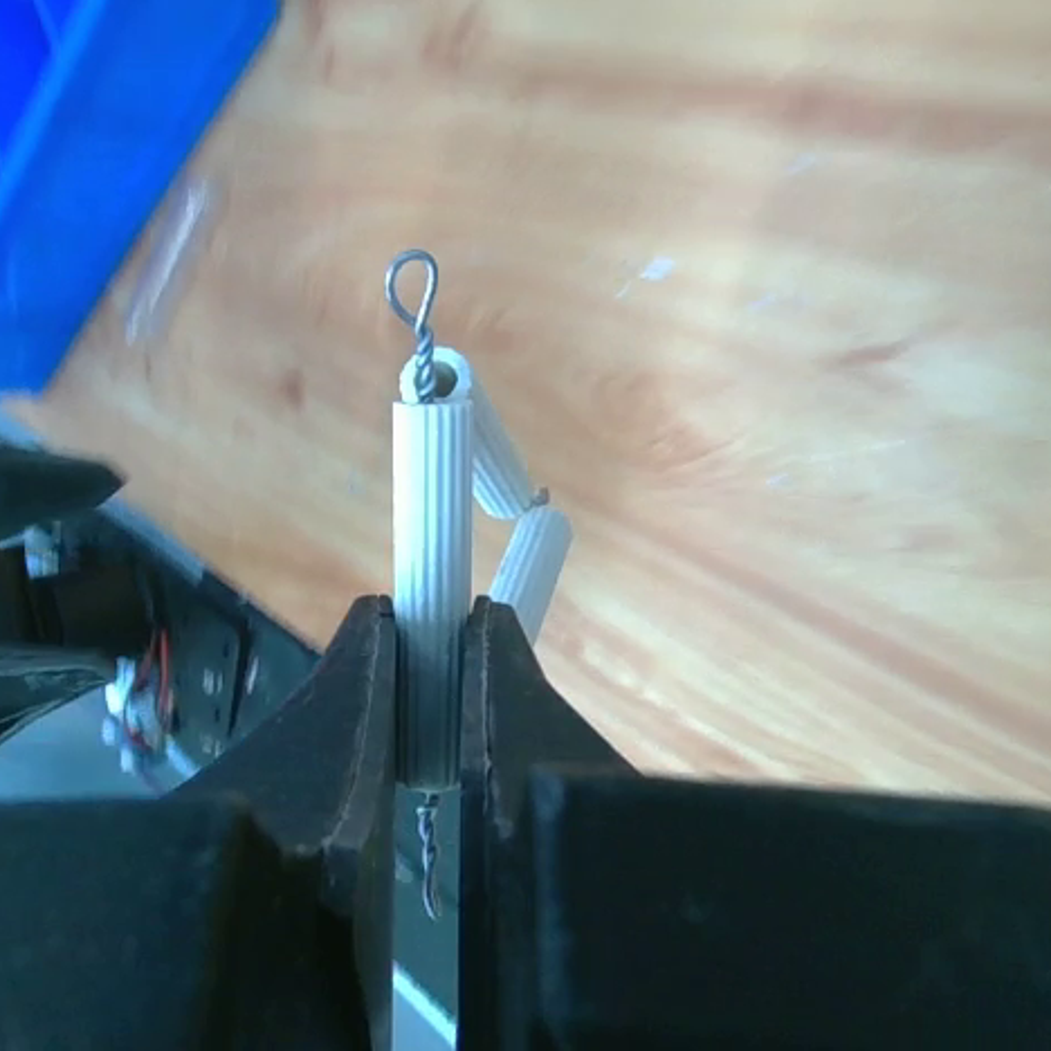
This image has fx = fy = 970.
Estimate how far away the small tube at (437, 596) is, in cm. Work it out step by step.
True size ≈ 1.1 cm
Opposite edges: (394, 596), (470, 596)
Size in pixels = 470 − 394 = 76 px
Distance = focal length × true size ÷ size in pixels = 970 × 1.1 ÷ 76 = 14.0 cm
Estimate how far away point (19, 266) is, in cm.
50.9
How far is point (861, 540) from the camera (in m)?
0.279
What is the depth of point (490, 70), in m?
0.352
